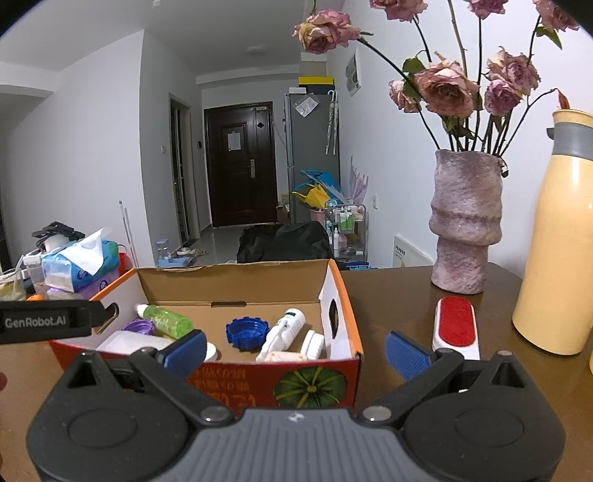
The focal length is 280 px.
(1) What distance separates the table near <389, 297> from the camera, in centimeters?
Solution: 44 cm.
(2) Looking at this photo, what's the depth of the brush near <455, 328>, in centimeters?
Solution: 29 cm.
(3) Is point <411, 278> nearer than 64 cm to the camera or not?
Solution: Yes.
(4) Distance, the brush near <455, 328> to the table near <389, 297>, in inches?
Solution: 6 in.
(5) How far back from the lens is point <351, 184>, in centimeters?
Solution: 236 cm.
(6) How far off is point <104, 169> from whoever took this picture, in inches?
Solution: 86 in.
